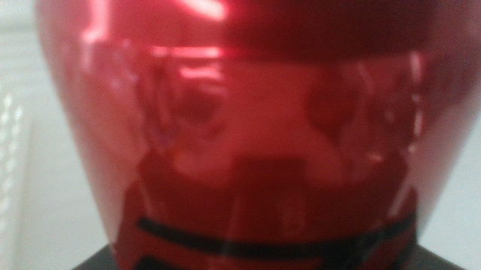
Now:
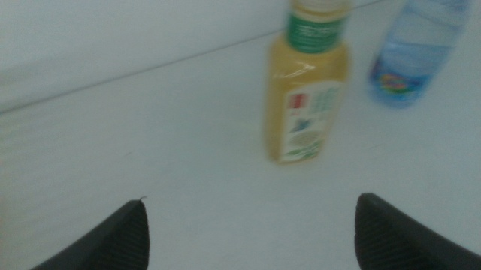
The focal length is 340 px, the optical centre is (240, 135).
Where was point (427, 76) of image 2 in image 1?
out of view
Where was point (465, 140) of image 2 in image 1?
out of view
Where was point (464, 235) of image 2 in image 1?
out of view
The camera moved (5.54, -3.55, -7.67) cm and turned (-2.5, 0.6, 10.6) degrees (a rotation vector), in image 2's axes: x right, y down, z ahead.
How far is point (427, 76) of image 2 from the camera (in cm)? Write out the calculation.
Same point in image 1: out of view, so can't triangulate
Estimated depth ≈ 33.3 cm
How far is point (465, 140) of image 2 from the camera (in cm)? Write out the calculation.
Same point in image 1: out of view, so can't triangulate
Estimated depth ≈ 36.1 cm
